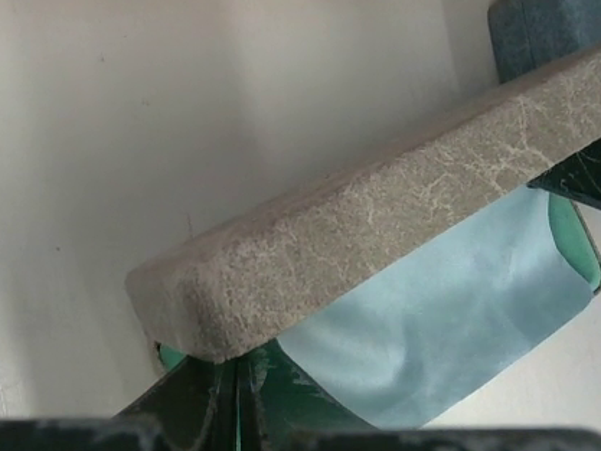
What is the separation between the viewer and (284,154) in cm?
18.6

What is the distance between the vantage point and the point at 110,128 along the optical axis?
16.1 centimetres

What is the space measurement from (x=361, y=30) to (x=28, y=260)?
13.6 cm

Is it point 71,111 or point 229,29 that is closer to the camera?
point 71,111

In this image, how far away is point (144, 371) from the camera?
0.521 ft

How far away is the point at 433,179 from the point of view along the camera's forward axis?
105mm

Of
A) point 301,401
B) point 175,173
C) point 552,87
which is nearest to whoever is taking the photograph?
point 301,401

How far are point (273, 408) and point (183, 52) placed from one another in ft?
0.419

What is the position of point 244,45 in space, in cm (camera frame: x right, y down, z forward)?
(-1.9, -5.8, 18.3)

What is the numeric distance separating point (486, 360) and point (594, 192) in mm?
64

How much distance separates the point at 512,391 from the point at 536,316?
0.116 ft

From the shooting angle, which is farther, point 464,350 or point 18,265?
point 464,350

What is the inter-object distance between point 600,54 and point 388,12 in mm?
95

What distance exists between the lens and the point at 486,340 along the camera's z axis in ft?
0.639

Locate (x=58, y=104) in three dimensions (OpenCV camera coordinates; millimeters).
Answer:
(-69, -35, 155)

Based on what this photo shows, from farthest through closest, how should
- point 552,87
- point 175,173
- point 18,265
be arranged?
1. point 175,173
2. point 18,265
3. point 552,87

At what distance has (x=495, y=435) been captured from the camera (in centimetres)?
3.4

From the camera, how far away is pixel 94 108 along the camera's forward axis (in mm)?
160

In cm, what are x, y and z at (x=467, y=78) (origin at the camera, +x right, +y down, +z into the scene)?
(6.4, -5.6, 22.4)

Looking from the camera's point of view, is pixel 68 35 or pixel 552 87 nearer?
pixel 552 87

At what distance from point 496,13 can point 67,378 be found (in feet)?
0.663

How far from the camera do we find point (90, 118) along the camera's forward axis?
15.9 centimetres

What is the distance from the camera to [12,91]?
15.0cm
